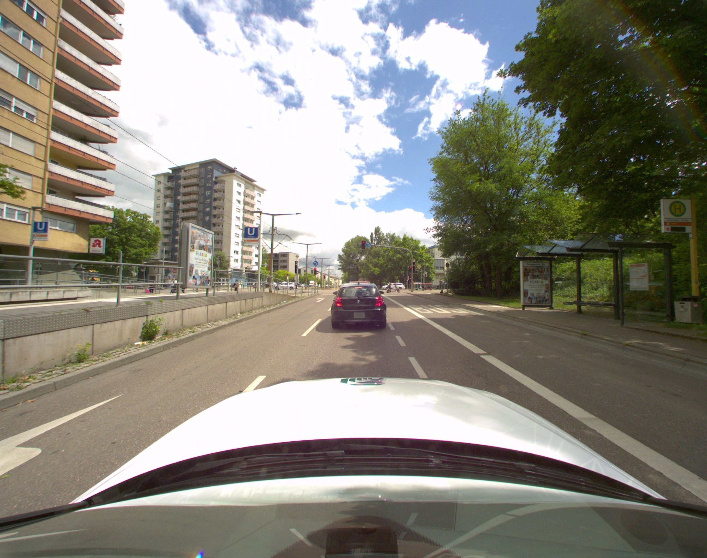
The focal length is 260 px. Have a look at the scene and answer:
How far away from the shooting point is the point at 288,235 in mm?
32267

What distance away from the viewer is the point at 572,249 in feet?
29.8

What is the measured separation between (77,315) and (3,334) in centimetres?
98

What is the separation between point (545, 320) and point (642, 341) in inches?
111

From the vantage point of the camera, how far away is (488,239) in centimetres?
1589

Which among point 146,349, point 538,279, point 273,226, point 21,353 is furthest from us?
point 273,226

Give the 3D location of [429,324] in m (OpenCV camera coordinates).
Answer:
(2.36, 1.53, 8.79)

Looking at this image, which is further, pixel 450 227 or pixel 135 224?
pixel 135 224

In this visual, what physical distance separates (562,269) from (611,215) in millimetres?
9502

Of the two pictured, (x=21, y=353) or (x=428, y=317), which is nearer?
(x=21, y=353)

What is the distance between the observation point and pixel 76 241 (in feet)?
81.7

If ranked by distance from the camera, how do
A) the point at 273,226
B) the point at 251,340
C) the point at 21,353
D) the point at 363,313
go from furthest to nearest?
the point at 273,226, the point at 363,313, the point at 251,340, the point at 21,353

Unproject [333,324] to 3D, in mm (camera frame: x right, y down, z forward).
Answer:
(-778, 1434, 8154)

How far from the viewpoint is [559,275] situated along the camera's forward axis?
61.7 ft

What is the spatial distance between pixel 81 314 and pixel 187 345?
2028 mm

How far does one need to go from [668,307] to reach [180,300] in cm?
1364

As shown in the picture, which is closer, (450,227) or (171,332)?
(171,332)

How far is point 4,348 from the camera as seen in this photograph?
363 cm

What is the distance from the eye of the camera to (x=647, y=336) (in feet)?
20.1

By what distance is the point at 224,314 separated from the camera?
9.59 meters

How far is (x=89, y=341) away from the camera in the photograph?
4740mm

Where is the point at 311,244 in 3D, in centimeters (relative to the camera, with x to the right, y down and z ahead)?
(-1007, -689, 5634)

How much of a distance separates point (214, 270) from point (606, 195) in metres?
15.0
